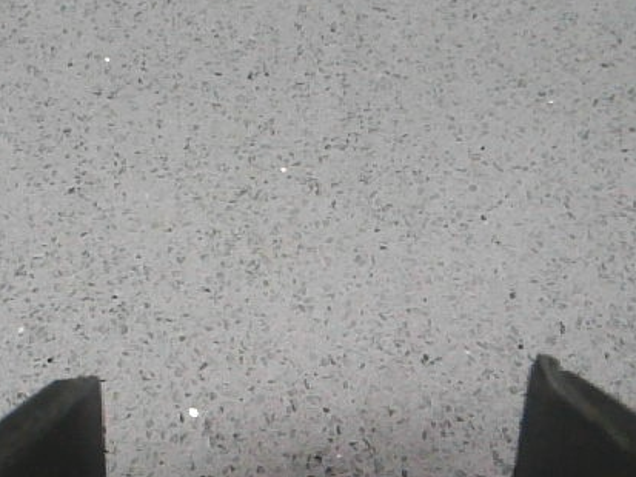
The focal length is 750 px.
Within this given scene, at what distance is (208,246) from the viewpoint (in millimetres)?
285

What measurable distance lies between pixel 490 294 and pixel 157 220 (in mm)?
128

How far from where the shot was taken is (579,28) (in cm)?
33.3

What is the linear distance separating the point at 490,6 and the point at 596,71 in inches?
2.18

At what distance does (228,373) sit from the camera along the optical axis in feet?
0.857

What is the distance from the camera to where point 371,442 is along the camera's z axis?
0.818ft

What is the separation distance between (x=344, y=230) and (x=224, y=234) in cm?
4.6

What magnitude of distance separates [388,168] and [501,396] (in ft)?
0.323

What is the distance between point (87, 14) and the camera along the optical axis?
34.3 cm

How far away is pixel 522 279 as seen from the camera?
277mm

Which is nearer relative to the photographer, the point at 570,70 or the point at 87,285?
the point at 87,285

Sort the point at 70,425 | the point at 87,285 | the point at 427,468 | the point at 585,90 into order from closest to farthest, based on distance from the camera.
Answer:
the point at 70,425
the point at 427,468
the point at 87,285
the point at 585,90

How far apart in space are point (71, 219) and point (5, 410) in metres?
0.076

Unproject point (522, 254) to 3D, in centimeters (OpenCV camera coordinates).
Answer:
(7.6, 0.6, 28.1)

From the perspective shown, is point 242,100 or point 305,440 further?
point 242,100

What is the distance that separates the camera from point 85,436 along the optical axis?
0.106 m

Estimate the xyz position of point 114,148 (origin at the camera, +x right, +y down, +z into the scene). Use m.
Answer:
(-0.083, -0.037, 0.307)

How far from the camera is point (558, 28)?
1.094ft

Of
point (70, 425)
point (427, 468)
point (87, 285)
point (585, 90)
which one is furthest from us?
point (585, 90)

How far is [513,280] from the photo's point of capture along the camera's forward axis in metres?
0.276

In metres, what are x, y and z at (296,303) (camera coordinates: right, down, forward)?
(-0.008, 0.024, 0.273)

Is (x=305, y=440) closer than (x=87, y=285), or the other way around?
(x=305, y=440)

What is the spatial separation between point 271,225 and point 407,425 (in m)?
0.090
